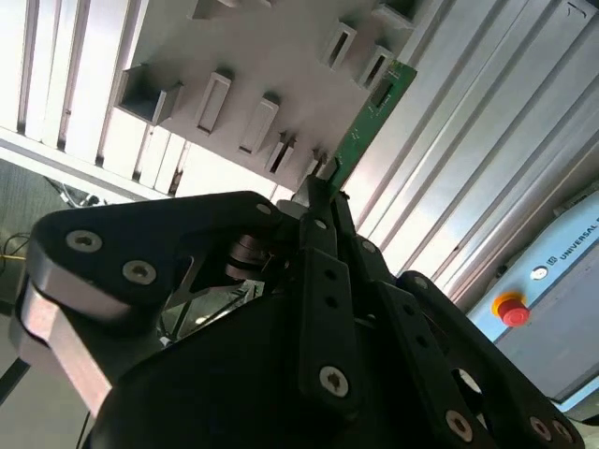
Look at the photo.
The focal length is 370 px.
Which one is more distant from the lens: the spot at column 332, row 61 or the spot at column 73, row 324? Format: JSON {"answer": "spot at column 332, row 61"}
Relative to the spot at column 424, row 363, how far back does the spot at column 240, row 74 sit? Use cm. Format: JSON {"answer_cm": 25.3}
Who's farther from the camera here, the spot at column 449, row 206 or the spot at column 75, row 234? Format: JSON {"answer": "spot at column 449, row 206"}
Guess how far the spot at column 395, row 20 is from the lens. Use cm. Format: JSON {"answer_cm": 27.6}
